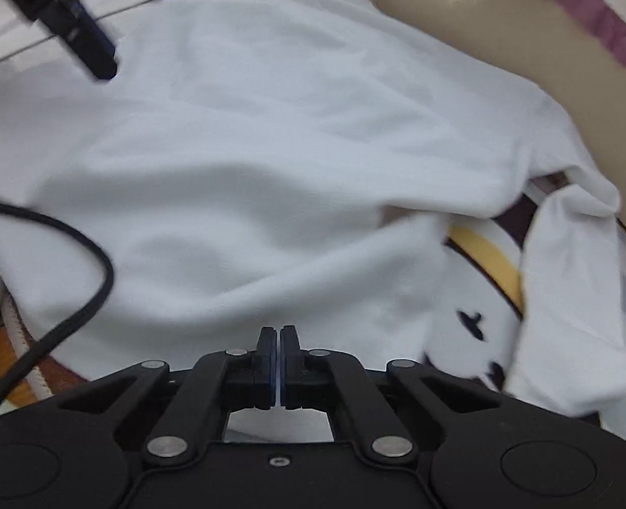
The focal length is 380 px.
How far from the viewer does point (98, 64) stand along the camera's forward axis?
178 mm

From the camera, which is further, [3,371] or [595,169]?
[595,169]

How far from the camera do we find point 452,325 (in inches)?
8.31

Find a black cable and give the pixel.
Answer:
(45, 222)

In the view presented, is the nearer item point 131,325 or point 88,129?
point 131,325

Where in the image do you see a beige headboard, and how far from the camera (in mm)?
[514, 28], 373 mm

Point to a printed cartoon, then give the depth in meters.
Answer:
(484, 283), 0.233 meters

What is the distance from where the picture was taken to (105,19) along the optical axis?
0.321 meters

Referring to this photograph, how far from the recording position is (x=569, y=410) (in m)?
0.189

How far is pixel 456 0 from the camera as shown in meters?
0.404

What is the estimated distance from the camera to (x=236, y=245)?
0.178 meters

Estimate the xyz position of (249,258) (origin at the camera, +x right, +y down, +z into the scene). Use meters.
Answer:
(-0.029, 0.002, 0.176)

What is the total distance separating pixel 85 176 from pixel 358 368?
15.9cm

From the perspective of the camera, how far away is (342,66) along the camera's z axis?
307mm

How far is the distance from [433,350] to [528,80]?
0.390 m

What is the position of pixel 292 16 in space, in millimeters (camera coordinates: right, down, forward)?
(-14, -227, 317)

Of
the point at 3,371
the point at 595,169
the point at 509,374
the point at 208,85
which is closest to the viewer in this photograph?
the point at 3,371

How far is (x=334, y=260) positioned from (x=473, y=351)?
0.336 ft

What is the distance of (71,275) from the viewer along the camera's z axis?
14.8 cm

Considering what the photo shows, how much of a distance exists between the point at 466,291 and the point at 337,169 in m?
0.109
